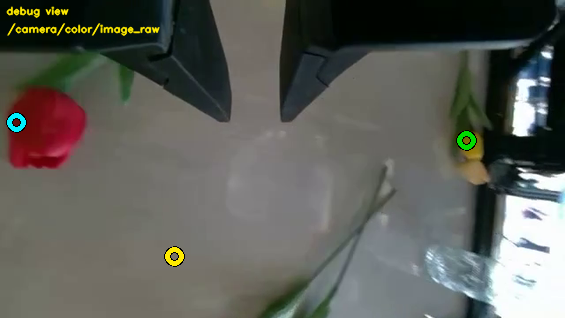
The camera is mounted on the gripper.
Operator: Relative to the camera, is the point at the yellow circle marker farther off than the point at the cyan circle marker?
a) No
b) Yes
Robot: b
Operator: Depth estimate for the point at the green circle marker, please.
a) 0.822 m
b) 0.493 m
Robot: b
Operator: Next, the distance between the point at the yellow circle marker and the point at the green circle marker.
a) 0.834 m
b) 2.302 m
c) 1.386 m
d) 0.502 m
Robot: d
